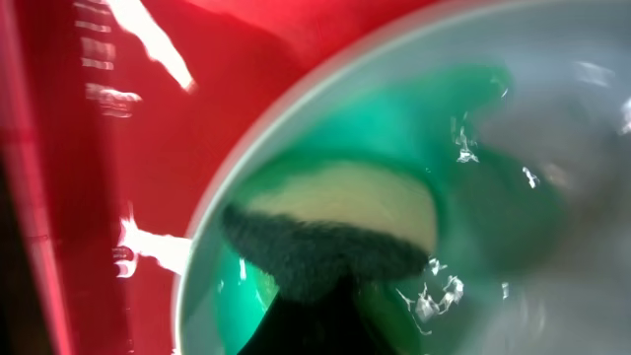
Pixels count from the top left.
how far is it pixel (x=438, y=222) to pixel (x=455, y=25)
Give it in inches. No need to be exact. It comes to 2 inches.
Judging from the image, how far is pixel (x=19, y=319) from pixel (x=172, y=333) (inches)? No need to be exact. About 2 inches, straight-line.
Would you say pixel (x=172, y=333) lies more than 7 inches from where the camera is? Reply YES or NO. NO.
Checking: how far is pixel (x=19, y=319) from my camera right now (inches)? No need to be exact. It's about 4 inches away.
